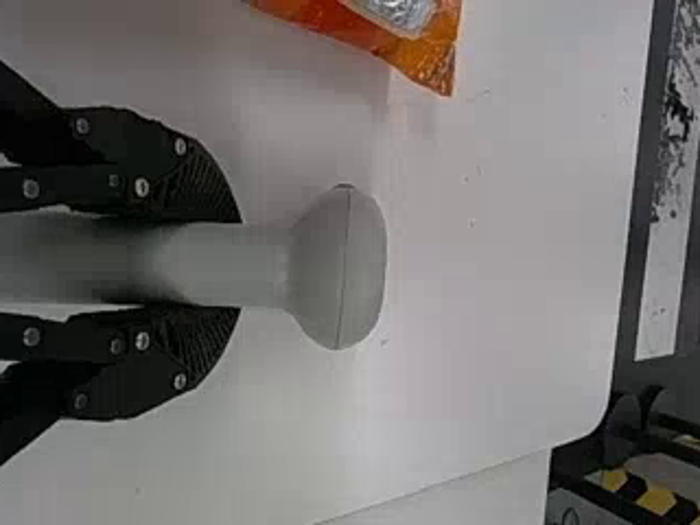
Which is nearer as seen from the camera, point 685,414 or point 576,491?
point 576,491

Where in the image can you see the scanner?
[340,270]

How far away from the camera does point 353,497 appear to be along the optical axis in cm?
28.8

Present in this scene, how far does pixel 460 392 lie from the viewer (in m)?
0.327

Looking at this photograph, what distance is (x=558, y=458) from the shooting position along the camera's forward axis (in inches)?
68.84

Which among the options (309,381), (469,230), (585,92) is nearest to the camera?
(309,381)

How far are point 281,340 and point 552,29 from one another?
30.2cm

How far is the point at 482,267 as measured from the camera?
1.072 ft

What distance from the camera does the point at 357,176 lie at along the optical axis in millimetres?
266

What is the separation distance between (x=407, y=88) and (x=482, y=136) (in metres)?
0.069

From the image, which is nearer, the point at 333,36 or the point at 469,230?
the point at 333,36

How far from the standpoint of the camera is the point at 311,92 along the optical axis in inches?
9.68

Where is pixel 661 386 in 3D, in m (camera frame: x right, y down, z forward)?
(1.497, 0.596, 2.160)

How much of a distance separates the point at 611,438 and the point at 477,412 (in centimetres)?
194.3

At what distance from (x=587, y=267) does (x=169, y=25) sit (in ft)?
1.180

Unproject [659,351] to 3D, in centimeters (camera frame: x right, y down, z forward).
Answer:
(146.5, 42.1, 212.9)

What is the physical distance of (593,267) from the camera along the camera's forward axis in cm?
40.6

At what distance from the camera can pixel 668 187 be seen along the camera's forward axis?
2.019m
